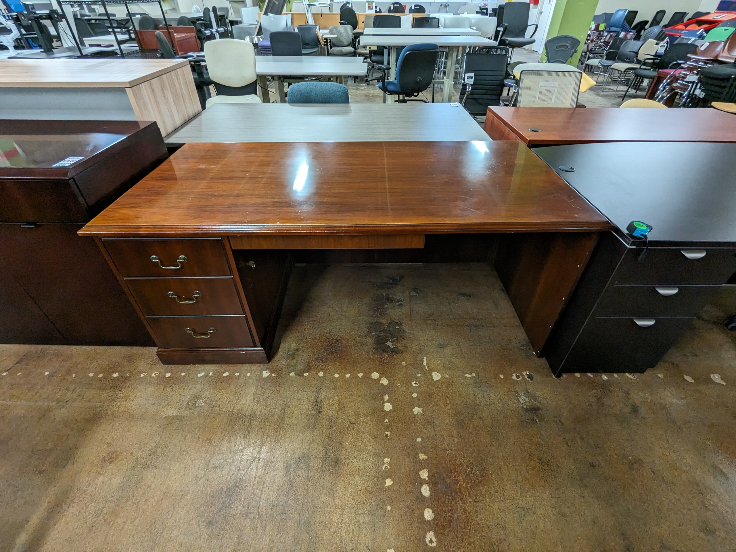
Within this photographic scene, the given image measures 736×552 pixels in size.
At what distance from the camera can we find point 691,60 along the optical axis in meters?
3.70

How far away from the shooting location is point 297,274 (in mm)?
2062

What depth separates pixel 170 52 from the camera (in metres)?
3.67

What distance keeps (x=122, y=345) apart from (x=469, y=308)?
67.6 inches

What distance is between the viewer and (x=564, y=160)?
1.45 metres

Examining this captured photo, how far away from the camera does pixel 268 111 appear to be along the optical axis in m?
2.25

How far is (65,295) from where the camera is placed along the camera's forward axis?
136 cm

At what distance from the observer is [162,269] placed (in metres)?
1.17

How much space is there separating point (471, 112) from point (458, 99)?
1123 mm

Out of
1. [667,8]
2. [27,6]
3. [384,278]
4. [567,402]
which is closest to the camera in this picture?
[567,402]

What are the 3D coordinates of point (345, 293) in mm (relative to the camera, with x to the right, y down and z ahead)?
(-128, 102, 1900)

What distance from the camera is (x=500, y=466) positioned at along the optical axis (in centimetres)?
116

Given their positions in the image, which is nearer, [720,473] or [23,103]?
[720,473]

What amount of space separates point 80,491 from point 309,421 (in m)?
0.76

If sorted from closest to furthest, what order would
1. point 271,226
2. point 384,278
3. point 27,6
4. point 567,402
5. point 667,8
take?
point 271,226 → point 567,402 → point 384,278 → point 27,6 → point 667,8

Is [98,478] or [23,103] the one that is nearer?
[98,478]

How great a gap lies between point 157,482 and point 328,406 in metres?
0.61

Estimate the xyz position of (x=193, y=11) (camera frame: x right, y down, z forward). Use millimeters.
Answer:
(-3614, -5470, 6945)

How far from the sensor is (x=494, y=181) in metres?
1.25

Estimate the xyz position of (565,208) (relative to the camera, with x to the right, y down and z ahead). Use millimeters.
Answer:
(647, -221, 1097)

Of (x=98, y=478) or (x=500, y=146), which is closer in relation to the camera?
(x=98, y=478)

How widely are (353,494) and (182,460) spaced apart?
62cm

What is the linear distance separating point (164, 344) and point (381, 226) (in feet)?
3.59
